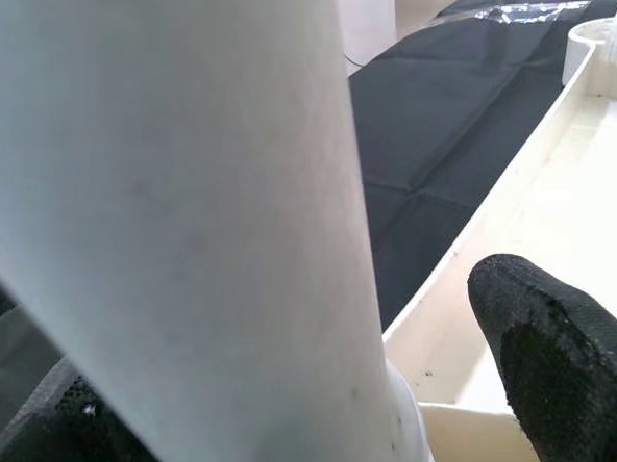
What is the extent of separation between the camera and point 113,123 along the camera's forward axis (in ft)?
0.155

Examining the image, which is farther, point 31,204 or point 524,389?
point 524,389

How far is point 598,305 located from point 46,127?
83 mm

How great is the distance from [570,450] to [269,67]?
2.80 inches

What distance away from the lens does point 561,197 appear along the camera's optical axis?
9.34 inches

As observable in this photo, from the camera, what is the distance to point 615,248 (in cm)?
19.8

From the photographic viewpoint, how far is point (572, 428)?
64 mm

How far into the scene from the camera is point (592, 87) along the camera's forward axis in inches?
12.12

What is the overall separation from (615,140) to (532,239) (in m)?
0.085

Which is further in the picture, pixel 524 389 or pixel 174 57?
pixel 524 389

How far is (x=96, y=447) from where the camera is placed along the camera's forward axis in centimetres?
6.3

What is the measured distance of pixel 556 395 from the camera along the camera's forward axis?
0.067 metres

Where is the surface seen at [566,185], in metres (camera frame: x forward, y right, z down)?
(0.237, 0.146, -0.026)

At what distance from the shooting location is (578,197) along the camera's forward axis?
0.228 metres

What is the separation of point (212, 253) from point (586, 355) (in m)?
0.055

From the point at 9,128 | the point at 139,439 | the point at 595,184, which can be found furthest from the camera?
the point at 595,184

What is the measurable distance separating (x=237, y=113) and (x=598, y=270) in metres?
0.202

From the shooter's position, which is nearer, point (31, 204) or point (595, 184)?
point (31, 204)

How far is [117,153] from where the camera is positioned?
0.049 m

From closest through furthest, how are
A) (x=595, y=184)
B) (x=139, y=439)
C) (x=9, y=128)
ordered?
1. (x=9, y=128)
2. (x=139, y=439)
3. (x=595, y=184)

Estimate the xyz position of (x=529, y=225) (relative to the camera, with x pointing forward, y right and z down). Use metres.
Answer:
(0.261, 0.138, -0.004)

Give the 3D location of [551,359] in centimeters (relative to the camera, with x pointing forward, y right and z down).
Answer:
(6.7, 3.9, 2.1)

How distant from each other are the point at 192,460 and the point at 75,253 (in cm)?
3.7
